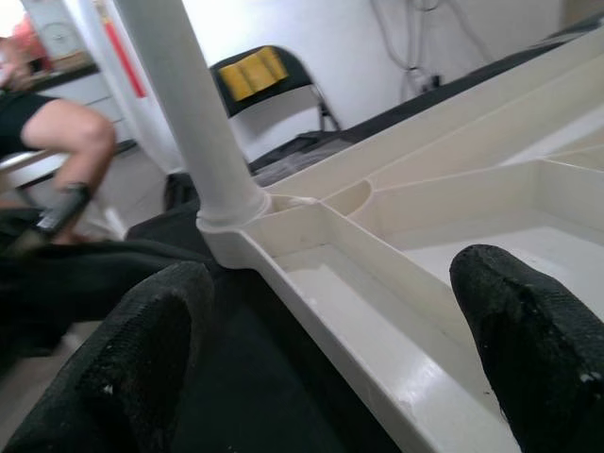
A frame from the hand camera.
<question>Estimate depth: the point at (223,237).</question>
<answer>26.6 centimetres</answer>
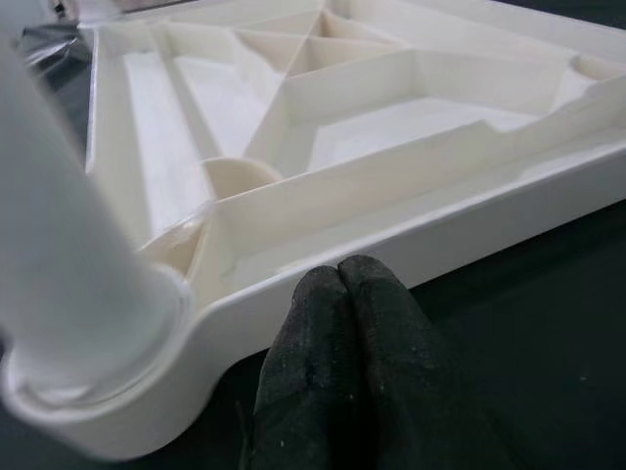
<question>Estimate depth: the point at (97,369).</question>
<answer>9.4 centimetres</answer>
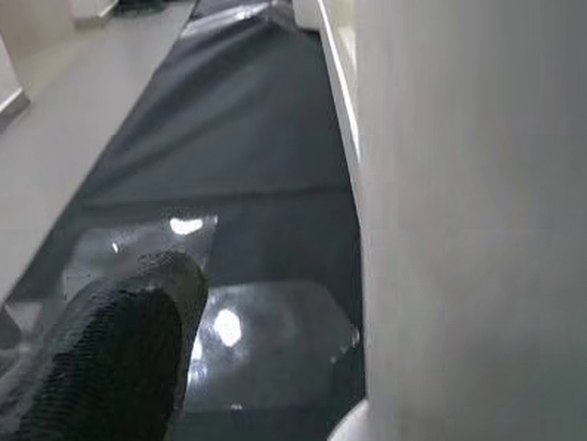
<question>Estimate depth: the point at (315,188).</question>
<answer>38.3 centimetres</answer>
